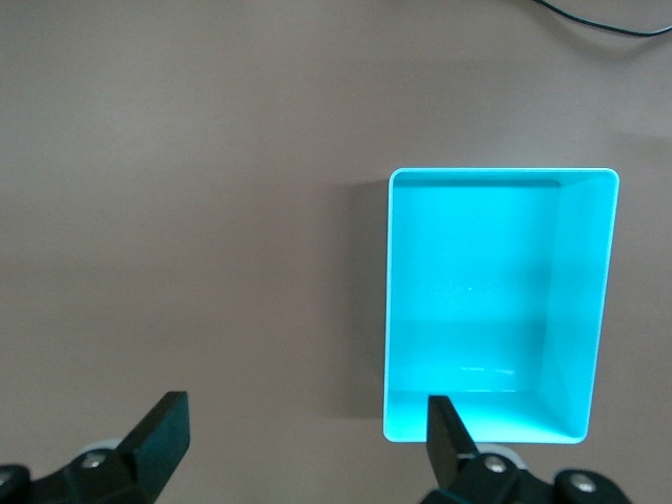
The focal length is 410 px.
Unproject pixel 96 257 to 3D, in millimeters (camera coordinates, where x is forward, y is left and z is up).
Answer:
(553, 333, -6)

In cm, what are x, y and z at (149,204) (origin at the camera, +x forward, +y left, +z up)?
(53.8, 25.1, 6.6)

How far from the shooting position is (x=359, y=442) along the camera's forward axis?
598 mm

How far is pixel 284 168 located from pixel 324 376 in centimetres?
29.4

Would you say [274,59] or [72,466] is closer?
[72,466]

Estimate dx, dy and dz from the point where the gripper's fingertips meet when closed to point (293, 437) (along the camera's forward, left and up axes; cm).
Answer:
(43.5, 5.6, -21.2)

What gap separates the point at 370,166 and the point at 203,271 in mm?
265

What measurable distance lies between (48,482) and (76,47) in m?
0.569

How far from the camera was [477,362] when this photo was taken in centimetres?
57.3

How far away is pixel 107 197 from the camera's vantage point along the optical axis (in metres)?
0.538

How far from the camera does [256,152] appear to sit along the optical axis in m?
0.523

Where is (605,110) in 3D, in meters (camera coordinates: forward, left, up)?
(0.503, -0.333, 0.179)

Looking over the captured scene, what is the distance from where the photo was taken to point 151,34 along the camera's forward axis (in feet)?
1.636

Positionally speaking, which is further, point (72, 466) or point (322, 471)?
point (322, 471)

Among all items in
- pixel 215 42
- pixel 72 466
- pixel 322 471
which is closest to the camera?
pixel 72 466

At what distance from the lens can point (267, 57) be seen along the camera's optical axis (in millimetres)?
501

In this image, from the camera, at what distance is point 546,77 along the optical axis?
49.7 centimetres

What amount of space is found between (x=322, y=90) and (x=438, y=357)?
0.391m

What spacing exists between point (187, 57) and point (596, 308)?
578mm

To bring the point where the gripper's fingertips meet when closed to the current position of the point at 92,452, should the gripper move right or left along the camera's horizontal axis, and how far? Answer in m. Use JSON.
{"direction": "left", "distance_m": 0.054}

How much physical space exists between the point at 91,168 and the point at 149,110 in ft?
0.362

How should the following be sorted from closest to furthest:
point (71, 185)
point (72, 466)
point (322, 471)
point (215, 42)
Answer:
1. point (72, 466)
2. point (215, 42)
3. point (71, 185)
4. point (322, 471)

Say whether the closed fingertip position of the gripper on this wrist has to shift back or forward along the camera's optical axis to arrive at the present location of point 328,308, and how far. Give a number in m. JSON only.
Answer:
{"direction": "forward", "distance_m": 0.396}

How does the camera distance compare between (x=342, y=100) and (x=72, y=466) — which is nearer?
(x=72, y=466)

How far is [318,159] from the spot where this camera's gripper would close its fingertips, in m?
0.402

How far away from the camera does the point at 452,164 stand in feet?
1.704

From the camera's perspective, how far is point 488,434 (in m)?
0.485
